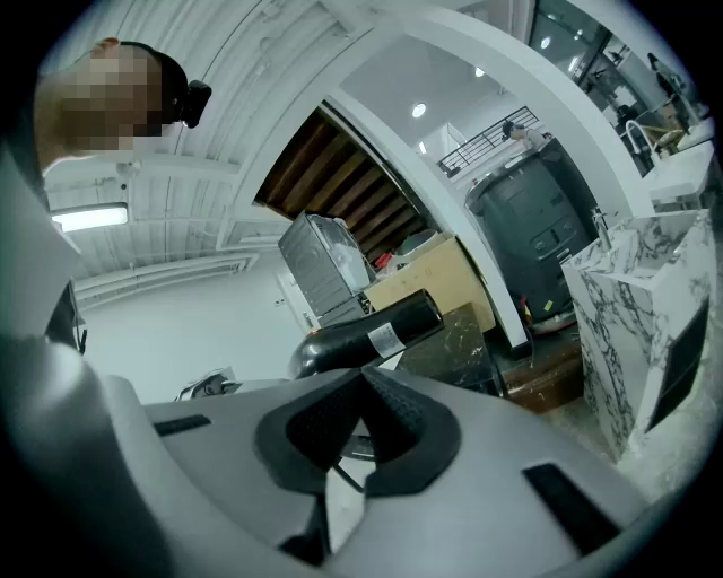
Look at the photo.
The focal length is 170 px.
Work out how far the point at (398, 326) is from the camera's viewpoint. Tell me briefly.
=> About 16 cm.
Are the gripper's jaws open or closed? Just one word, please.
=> Closed
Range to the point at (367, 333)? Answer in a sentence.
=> The camera is 17 cm from the point at (367, 333).
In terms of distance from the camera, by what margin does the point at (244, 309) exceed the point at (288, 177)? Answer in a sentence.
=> The point at (244, 309) is farther by 76 cm.
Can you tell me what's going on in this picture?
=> A gripper's camera looks out at a dark bottle lying on its side in a bright workshop-like room, with a person wearing a head-mounted device at the upper left and sinks on the right.
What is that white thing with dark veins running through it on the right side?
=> It is a marble-patterned sink.
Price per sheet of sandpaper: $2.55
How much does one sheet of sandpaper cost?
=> $2.55 per sheet
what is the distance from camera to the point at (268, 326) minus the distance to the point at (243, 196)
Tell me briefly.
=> Estimated 111 cm.
